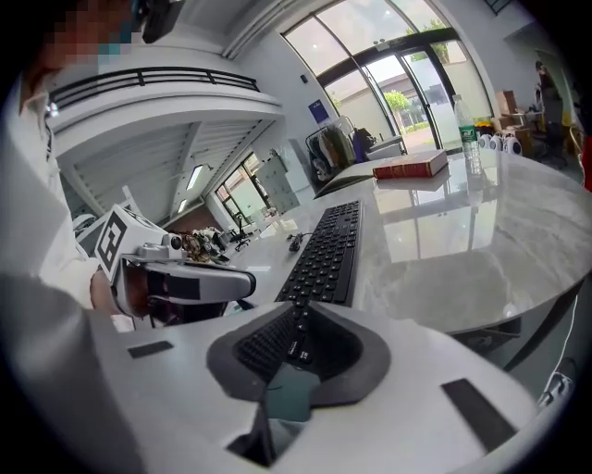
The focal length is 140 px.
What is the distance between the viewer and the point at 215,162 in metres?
3.74

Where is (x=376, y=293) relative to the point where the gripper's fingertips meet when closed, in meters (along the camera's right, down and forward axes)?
(0.113, 0.022, 0.051)

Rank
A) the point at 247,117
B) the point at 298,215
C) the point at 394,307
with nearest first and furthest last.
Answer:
1. the point at 394,307
2. the point at 298,215
3. the point at 247,117

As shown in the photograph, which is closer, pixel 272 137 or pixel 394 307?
pixel 394 307

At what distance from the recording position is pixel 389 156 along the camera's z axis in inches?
76.03

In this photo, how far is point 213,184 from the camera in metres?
4.80

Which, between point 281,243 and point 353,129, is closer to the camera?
point 281,243

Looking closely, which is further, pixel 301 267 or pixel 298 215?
pixel 298 215

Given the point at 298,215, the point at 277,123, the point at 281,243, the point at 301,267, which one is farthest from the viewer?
the point at 277,123

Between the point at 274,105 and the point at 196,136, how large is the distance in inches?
70.80

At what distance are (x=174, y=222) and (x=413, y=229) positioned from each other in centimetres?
659.3

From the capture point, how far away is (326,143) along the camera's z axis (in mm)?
2321

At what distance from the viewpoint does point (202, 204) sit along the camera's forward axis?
519.5cm

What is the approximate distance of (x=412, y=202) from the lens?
0.27 metres

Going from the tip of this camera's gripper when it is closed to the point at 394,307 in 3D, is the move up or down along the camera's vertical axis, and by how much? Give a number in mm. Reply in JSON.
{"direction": "down", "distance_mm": 30}

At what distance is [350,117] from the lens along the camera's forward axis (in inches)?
92.16

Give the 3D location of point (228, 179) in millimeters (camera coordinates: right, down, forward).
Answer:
(-2444, -2107, 4782)

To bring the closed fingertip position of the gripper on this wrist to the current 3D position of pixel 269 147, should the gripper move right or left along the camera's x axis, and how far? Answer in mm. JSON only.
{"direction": "left", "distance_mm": 629}

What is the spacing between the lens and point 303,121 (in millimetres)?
2568

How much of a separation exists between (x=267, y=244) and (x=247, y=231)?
511.1 centimetres

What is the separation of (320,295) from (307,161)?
3355mm

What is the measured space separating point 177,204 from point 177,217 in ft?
2.82

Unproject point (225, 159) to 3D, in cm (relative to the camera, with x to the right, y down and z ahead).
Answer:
(-225.3, -247.5, 400.0)

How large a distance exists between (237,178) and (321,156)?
3323 mm

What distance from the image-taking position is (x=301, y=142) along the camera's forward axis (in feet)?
9.39

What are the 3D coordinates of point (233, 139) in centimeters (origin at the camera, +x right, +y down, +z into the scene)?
(-156.4, -248.1, 304.8)

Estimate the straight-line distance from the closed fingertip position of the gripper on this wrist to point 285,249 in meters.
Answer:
0.32
